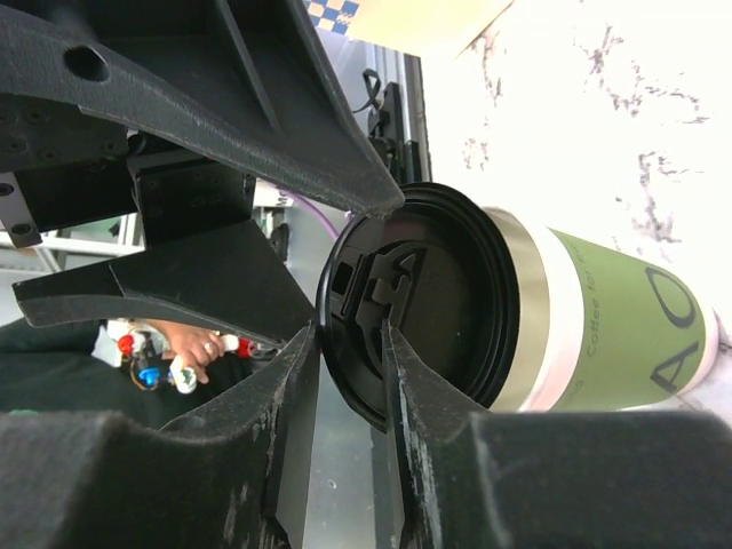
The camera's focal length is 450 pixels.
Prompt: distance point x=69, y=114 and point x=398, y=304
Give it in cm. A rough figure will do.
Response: about 12 centimeters

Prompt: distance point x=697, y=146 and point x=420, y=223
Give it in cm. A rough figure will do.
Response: about 14 centimeters

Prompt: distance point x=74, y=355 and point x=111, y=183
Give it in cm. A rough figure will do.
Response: about 109 centimeters

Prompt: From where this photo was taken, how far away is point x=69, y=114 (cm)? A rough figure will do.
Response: about 13 centimeters

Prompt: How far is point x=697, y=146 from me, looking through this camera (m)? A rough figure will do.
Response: about 0.20 meters

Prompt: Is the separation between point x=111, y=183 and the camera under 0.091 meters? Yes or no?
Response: no

